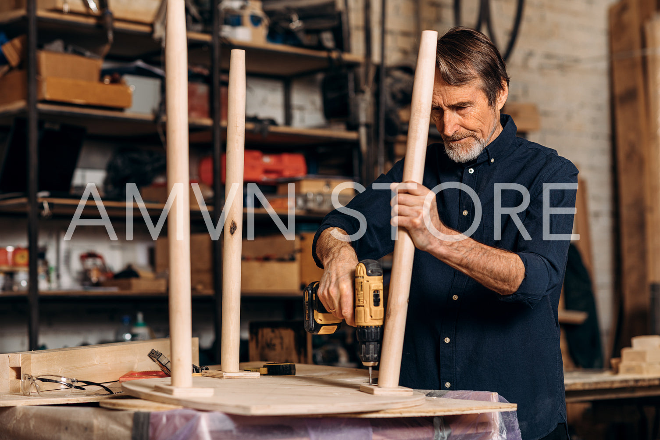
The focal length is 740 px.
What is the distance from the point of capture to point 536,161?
1.79 meters

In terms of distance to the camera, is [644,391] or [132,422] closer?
[132,422]

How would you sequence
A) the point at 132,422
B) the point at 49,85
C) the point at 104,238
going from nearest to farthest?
the point at 132,422 → the point at 49,85 → the point at 104,238

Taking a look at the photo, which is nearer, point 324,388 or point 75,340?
point 324,388

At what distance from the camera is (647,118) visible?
16.2 feet

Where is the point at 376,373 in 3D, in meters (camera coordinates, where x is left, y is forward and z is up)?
(-0.12, 1.84, -0.38)

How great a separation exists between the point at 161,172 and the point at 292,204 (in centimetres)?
71

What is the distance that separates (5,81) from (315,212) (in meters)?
1.59

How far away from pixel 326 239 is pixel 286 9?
2441 millimetres

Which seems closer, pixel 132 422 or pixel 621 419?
pixel 132 422

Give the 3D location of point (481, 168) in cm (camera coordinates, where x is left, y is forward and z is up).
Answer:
(-38, 188, 13)

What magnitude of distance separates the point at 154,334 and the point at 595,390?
7.17 ft

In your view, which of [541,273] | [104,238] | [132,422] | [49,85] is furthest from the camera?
[104,238]

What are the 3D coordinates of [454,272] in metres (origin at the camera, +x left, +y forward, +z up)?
(-0.30, 1.80, -0.13)

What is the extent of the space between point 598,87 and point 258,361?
4.14 meters

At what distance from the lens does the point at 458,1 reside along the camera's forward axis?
4375 millimetres

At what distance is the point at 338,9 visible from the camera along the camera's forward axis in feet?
13.1

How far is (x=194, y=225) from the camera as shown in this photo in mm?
4086

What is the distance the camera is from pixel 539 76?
17.3 feet

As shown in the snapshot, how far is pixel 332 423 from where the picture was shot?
1.26 m

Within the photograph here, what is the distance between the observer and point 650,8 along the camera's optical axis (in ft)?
16.4

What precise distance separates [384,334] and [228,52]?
2790 mm

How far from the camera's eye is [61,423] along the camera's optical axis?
1.35 m
